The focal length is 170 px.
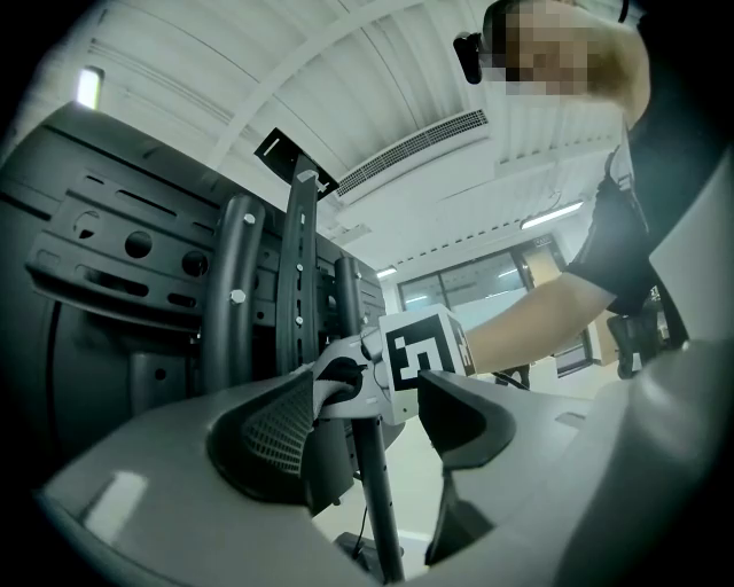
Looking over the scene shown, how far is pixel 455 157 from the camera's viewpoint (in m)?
1.147

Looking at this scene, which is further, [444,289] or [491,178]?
[444,289]

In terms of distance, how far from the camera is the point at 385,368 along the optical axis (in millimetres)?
152

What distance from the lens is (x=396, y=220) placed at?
191.7 centimetres

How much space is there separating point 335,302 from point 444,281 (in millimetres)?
3857

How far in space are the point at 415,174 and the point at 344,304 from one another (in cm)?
151.2

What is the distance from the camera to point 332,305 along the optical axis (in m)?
0.336

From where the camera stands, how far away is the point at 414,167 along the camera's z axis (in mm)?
1286

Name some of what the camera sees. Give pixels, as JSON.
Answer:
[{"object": "upright post", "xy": [375, 505]}]

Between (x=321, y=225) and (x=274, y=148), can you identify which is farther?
(x=321, y=225)

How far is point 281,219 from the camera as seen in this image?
0.419 metres

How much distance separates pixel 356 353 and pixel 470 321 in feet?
12.471

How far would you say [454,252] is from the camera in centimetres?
337.0

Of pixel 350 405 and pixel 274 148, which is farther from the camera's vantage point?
pixel 274 148

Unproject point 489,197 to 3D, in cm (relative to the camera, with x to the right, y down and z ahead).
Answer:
(179.0, -134.7, 203.7)

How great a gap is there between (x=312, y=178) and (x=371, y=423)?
548 millimetres

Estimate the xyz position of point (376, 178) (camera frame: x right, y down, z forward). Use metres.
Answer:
(0.092, -0.960, 1.334)

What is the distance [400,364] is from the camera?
0.439 ft
